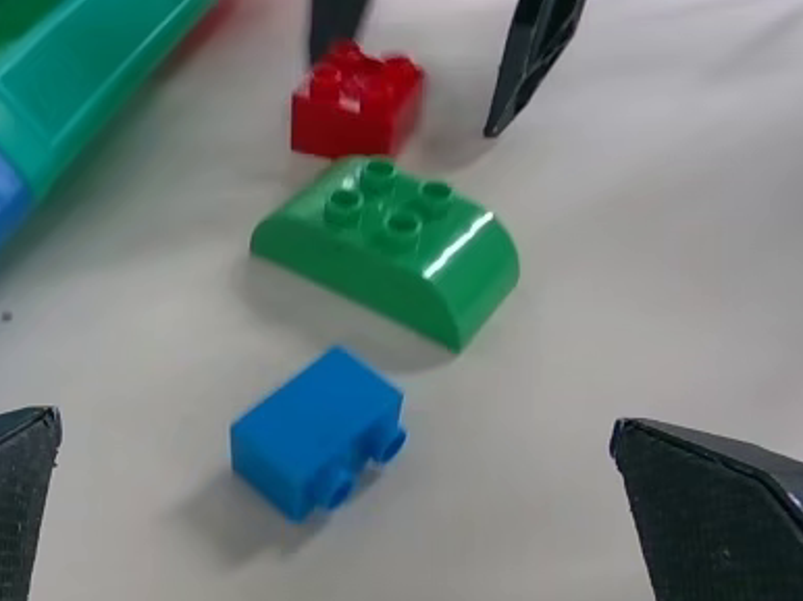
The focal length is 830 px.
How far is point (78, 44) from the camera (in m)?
0.22
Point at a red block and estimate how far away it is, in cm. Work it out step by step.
Position in the image: (356, 105)
Edge pixels: (292, 99), (421, 99)
Apparent size = 421 - 292 = 129 px
True size ≈ 3.9 cm
Distance = focal length · true size / apparent size = 830 · 3.9 / 129 = 25.1 cm
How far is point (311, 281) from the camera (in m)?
0.21
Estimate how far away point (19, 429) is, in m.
0.09
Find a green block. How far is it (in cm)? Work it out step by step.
Position in the image: (390, 240)
Edge pixels: (298, 194), (506, 294)
Apparent size = √((506 - 298)² + (294 - 194)²) = 231 px
True size ≈ 5.8 cm
Distance = focal length · true size / apparent size = 830 · 5.8 / 231 = 20.8 cm
